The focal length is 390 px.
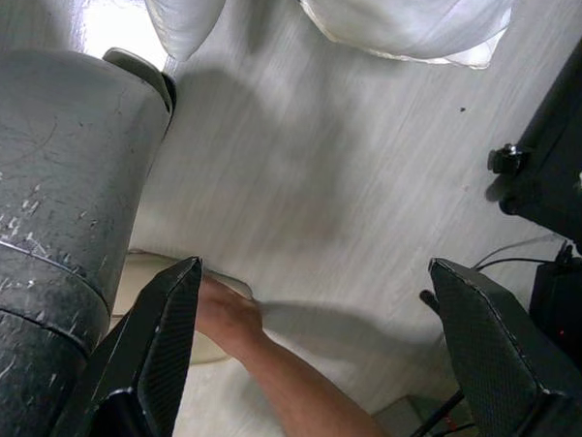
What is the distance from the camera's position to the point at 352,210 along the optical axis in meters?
0.642

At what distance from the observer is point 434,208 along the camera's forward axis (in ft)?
2.251

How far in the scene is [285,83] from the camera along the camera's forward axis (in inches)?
21.95

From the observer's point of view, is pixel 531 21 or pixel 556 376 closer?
pixel 556 376

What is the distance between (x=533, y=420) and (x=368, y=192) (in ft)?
1.933

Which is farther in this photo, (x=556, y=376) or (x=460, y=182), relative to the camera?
(x=460, y=182)

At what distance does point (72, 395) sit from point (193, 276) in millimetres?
39

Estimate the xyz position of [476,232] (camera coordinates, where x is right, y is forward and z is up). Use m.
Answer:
(0.345, 0.725, -0.025)

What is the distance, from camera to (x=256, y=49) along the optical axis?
536 millimetres

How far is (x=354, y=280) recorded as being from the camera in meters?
0.690

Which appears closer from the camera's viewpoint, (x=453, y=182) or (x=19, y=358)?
(x=19, y=358)

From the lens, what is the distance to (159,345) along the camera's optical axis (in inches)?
2.96

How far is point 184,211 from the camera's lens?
0.590 m

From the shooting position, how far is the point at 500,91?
0.639m

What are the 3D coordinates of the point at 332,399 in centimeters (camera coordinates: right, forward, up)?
(4.9, 45.5, -21.3)

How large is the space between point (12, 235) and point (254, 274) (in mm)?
575

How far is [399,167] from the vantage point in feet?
2.117

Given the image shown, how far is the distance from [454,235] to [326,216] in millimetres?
253

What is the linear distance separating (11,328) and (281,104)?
525mm

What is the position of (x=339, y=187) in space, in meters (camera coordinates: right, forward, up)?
(0.076, 0.620, 0.049)

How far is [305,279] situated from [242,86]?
1.079 feet
